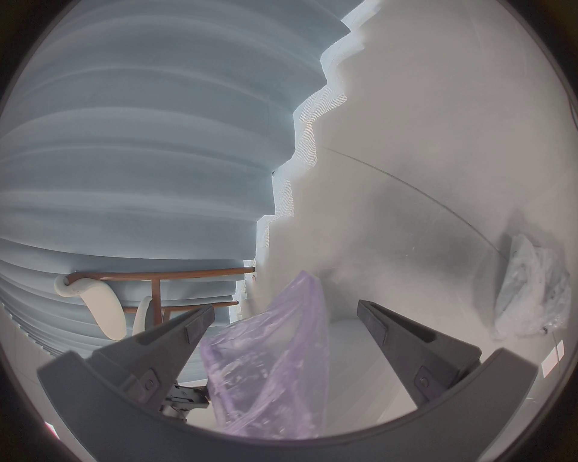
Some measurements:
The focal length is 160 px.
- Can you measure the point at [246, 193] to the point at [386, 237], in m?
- Approx. 0.358 m.
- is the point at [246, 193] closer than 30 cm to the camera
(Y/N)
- N.
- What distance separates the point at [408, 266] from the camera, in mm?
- Approx. 190 mm.
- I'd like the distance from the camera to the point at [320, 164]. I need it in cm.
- Approx. 35.2 cm.
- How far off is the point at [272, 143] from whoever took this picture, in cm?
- Approx. 34.6 cm.
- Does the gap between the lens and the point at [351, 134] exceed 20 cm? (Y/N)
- Y.
